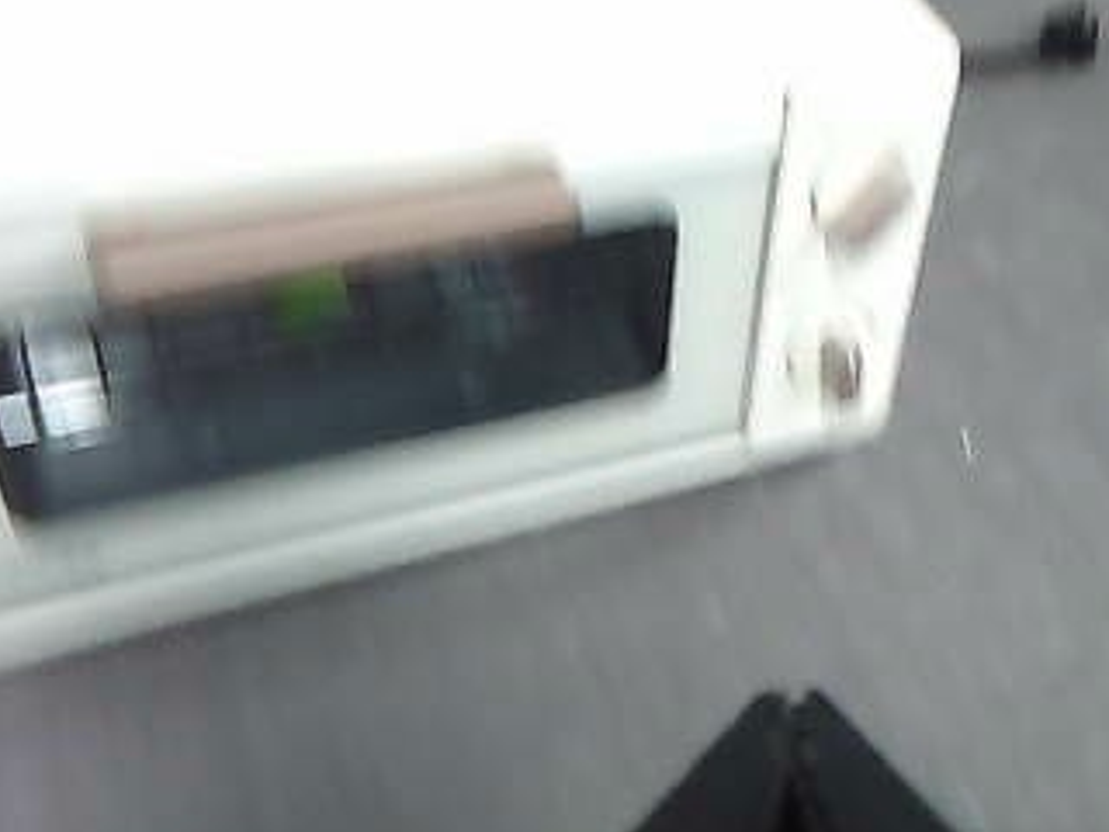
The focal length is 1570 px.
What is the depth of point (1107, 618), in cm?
62.8
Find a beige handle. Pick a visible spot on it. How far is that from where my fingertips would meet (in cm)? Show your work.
Where the fingertips would meet: pixel (801, 806), depth ≈ 12.3 cm
Beige handle: pixel (150, 261), depth ≈ 42.5 cm
Ahead = object depth - fingertip depth = 42.5 - 12.3 = 30.2 cm
Right of the fingertips ≈ -17.3 cm
Down from the fingertips ≈ -7.5 cm
Total distance = √(ahead² + right² + down²) = √(30.2² + (-17.3)² + (-7.5)²) = 35.6 cm
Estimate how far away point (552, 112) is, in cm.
47.4
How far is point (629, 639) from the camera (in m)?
0.596
